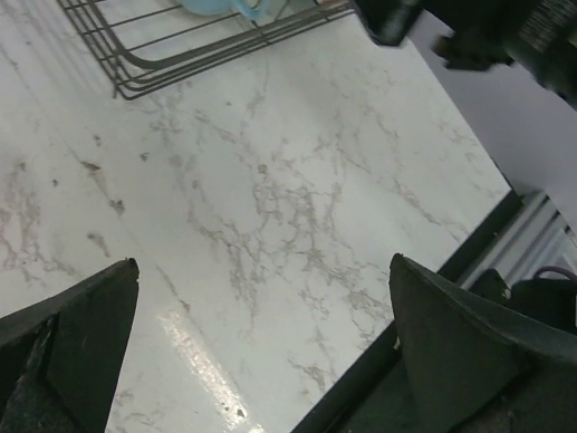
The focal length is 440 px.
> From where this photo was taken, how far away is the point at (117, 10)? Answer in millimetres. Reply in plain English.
I'd say 451 mm.
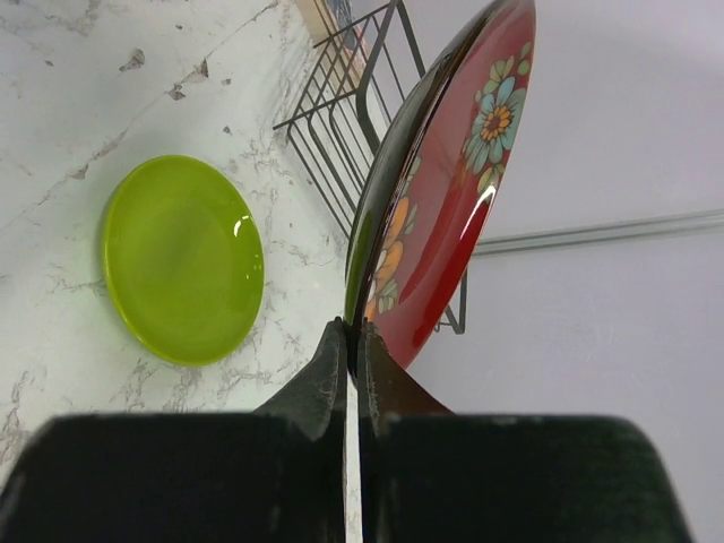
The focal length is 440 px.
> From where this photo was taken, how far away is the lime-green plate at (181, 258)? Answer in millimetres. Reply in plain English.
I'd say 319 mm.
